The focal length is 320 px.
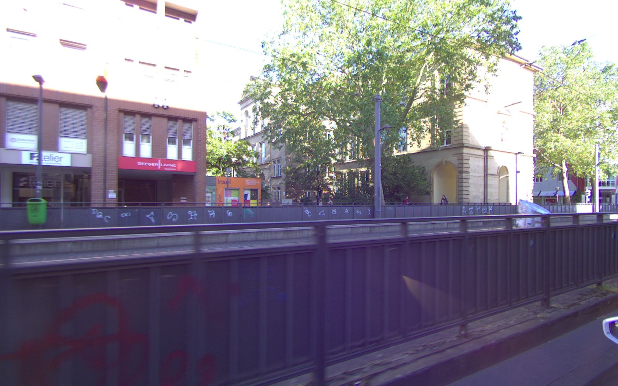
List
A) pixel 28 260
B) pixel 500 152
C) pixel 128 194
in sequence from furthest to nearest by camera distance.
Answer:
pixel 128 194 → pixel 500 152 → pixel 28 260

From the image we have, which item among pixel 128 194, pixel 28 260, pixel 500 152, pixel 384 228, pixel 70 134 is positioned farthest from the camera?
pixel 128 194

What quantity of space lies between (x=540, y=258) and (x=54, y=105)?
2186 cm

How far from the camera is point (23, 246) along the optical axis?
25.2 feet

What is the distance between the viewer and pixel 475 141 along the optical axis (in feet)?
101

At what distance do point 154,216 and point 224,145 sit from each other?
17917 millimetres

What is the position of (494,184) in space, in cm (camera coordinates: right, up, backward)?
(1832, 108, -3171)

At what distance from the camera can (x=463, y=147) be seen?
2955 cm

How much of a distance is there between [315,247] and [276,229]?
2.38m

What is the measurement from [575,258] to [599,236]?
2.69ft

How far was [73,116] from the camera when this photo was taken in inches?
693

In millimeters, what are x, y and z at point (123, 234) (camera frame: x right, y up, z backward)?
(-5299, -1070, -8930)

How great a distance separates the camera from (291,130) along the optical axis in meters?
20.8

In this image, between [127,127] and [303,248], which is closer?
[303,248]

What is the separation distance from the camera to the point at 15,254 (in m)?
7.49

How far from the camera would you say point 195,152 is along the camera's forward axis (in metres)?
20.7

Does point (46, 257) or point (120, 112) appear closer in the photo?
point (46, 257)

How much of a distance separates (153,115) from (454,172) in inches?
1006

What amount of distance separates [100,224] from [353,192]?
73.1ft

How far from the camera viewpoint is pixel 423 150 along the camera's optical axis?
108 ft

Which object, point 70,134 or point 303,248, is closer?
point 303,248

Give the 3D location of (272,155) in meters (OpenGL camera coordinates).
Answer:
(-5.43, 5.38, -44.03)

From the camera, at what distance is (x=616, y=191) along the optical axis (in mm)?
50067
